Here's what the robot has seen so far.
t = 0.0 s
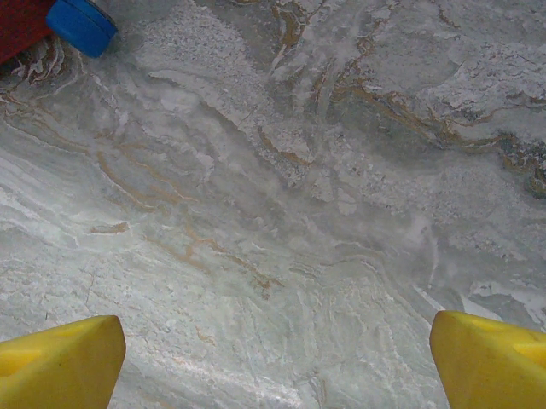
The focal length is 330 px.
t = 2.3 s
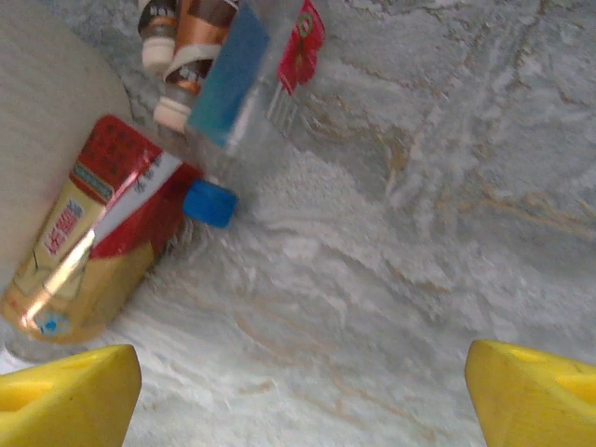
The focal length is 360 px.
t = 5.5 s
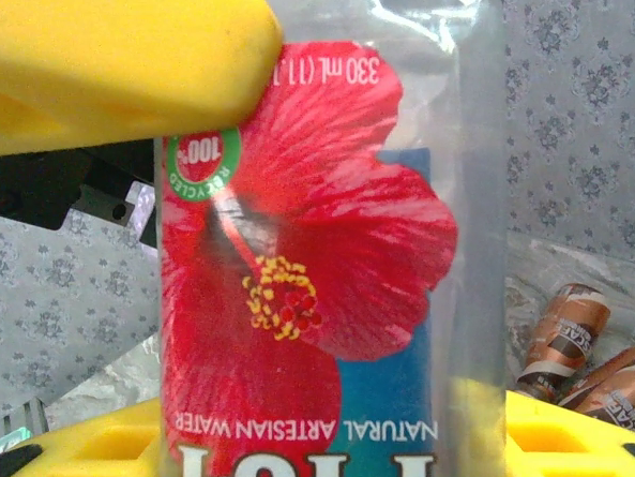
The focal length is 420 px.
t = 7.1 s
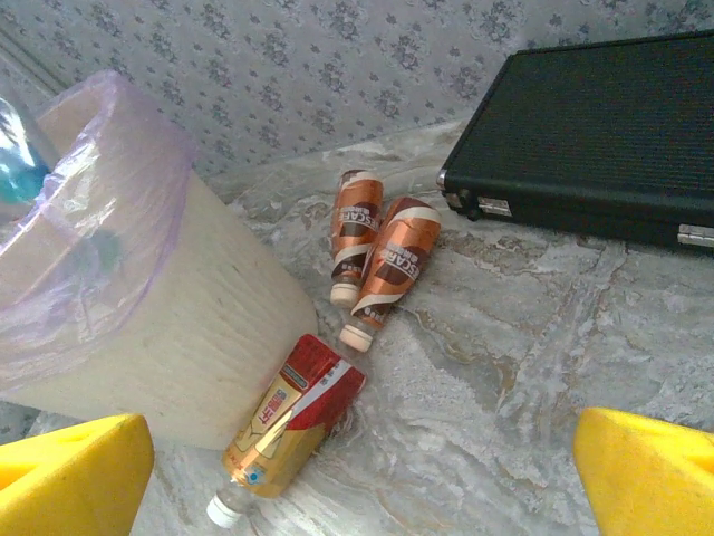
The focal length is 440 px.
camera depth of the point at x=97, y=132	28.2 cm.
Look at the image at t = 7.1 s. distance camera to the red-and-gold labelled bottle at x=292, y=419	38.0 cm.
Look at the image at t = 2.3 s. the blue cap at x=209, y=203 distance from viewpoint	22.0 cm.
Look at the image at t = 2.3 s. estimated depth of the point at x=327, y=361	21.9 cm.
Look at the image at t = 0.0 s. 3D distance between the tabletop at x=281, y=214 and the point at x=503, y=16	19.1 cm.
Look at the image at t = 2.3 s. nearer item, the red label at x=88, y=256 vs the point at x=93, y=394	The point at x=93, y=394.
